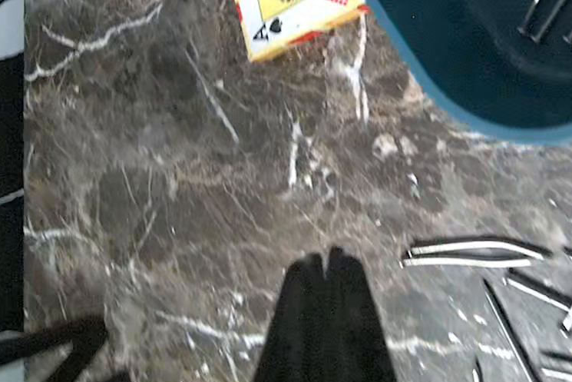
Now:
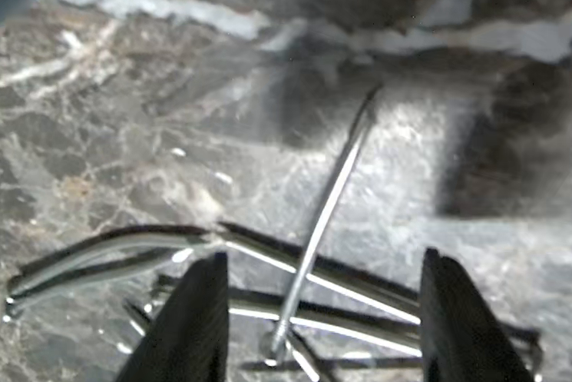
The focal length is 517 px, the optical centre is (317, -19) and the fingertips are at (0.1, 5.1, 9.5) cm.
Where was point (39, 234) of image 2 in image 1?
[439, 223]
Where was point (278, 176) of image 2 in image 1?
out of view
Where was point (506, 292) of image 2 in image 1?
out of view
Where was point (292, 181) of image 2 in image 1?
out of view
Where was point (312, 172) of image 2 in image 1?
out of view
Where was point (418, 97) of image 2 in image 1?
out of view
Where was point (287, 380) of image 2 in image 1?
[571, 367]
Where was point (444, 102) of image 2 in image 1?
out of view
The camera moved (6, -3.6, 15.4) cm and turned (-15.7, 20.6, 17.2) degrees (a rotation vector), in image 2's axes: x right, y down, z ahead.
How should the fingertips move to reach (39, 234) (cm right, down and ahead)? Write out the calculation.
Match in image 1: (439, 223)
Lens distortion: small
Corrected for the turn = (439, 223) rotated by (15.7, -20.6, -17.2) degrees = (289, 47)
Disparity in x = 289 - 39 = 250 px
Pixels from centre = 289 - 317 = -28 px
Depth = (focal length * move right - pixels from centre * move ahead) / disparity = (517 * 6 - (-28) * 15.4) / 250 = (3102 - (-431.2)) / 250 = 3533.2 / 250 = 14.1 cm
Right of the camera ~ -7.6 cm
Down from the camera ~ 6.4 cm
Offset = (right, down, depth) - fingertips = (-7.6, 6.4, 14.1) - (0.1, 5.1, 9.5) = (-7.7, 1.3, 4.6) cm
Would the fingertips close on that exact spot? no
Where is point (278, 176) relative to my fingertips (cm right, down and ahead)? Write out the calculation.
Match in image 1: out of view, so can't triangulate
Depth ~ 11.4 cm
Right of the camera ~ -0.9 cm
Down from the camera ~ 4.0 cm
Offset = (right, down, depth) - fingertips = (-0.9, 4.0, 11.4) - (0.1, 5.1, 9.5) = (-1.0, -1.1, 1.9) cm
Would the fingertips close on that exact spot? no
